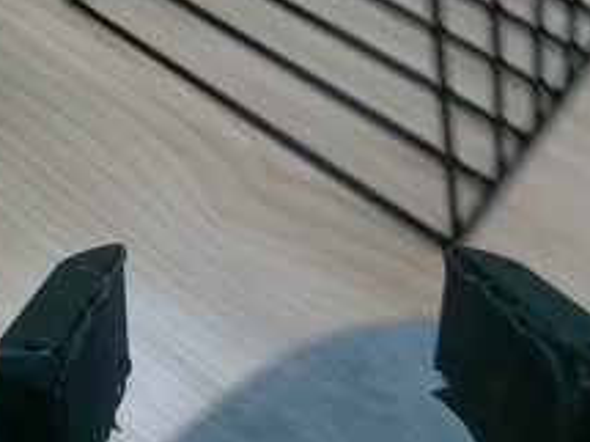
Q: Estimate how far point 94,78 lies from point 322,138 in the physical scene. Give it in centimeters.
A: 9.2
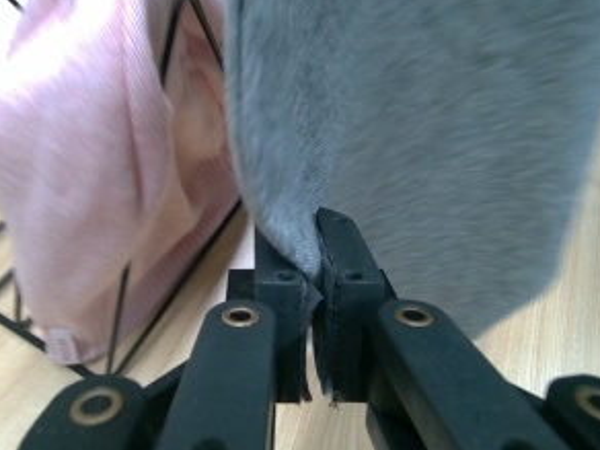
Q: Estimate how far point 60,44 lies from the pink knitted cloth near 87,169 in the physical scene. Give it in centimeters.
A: 3.9
